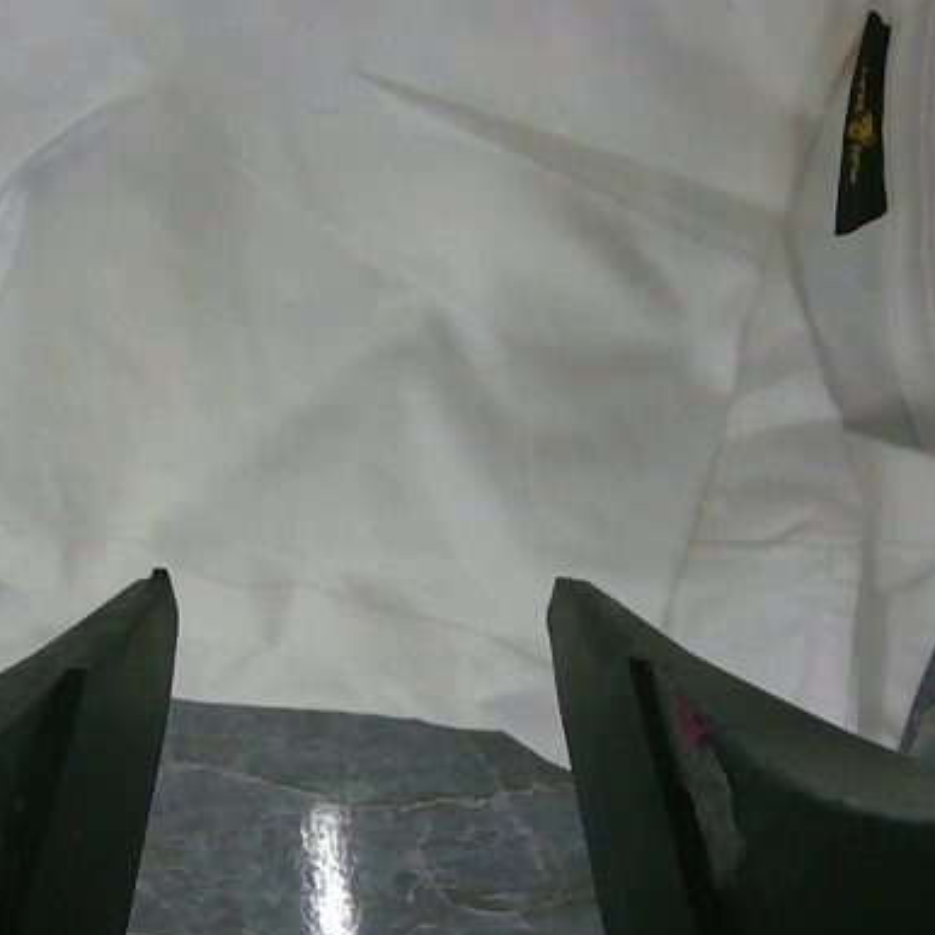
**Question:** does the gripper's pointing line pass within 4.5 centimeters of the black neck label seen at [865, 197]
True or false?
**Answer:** False

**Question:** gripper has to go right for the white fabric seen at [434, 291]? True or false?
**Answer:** True

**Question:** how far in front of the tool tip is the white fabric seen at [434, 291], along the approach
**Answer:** 0.107 meters

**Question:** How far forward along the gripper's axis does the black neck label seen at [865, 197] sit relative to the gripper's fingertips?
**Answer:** 0.089 meters

